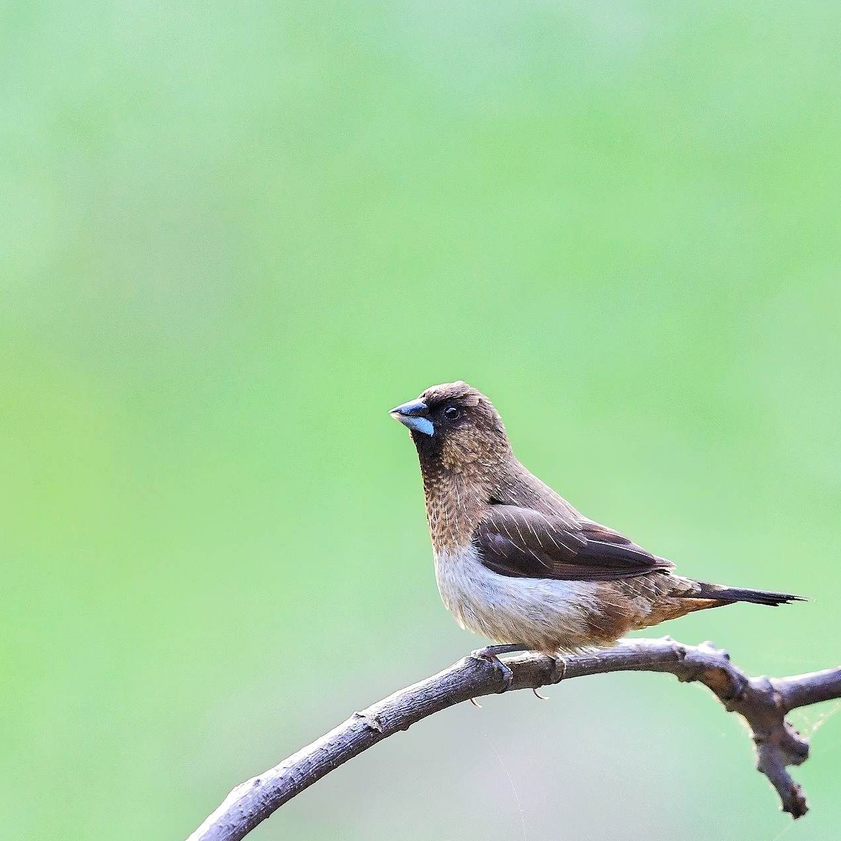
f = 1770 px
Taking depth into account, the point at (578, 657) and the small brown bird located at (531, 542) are 0.030 metres apart.
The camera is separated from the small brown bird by 0.431 metres.
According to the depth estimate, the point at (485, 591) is 0.425 metres from the camera.
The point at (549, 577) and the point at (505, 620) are 0.015 metres apart.
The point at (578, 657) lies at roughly 0.432 metres from the camera.
